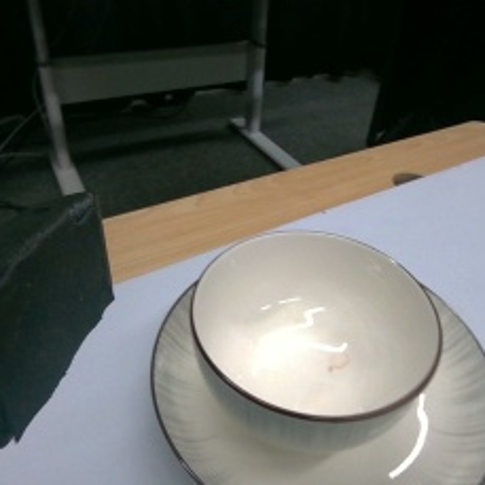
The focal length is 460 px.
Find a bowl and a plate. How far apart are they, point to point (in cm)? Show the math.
Bowl: at (301, 289), depth ≈ 26.2 cm
Plate: at (435, 447), depth ≈ 23.1 cm
Difference across the image ≈ 10.2 cm
Depth difference = 26.2 - 23.1 = 3.1 cm
Total distance = √(difference across the image² + depth difference²) = √(10.2² + 3.1²) = 10.7 cm
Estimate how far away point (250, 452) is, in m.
0.224
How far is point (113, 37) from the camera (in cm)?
171.5
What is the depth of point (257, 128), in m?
1.957
